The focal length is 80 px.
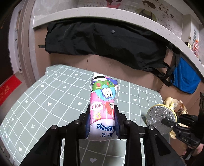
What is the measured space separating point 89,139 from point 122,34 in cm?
34.1

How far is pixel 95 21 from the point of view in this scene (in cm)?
25.9

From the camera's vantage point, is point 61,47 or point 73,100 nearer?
point 73,100

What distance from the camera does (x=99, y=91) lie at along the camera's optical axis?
0.108m

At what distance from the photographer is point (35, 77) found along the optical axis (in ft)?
1.712

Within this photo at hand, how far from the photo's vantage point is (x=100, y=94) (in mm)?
105

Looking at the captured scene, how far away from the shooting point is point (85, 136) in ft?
0.215

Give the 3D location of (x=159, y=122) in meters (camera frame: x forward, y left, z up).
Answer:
(0.144, -0.147, -0.091)

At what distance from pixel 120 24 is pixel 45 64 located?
566mm

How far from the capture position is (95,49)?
13.42 inches

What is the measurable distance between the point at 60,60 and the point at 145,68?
18.94 inches

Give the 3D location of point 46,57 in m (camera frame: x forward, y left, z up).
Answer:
(0.432, 0.405, 0.211)

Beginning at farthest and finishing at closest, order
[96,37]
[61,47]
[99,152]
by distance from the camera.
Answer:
[61,47]
[96,37]
[99,152]

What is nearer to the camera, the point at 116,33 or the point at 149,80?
the point at 116,33

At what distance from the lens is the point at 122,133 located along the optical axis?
65 millimetres

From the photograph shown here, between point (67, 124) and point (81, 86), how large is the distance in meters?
0.161

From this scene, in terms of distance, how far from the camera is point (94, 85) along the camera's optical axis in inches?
4.55
